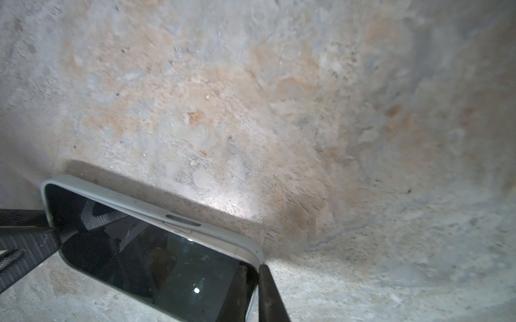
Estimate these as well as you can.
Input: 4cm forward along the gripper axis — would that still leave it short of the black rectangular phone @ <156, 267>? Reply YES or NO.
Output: NO
